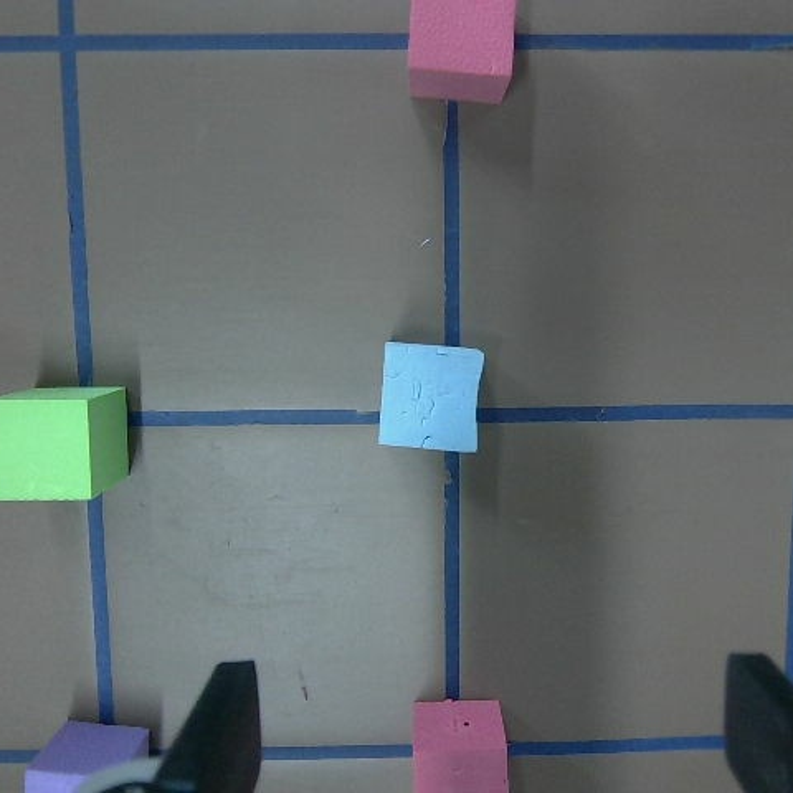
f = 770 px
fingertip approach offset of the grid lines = 0.354 meters
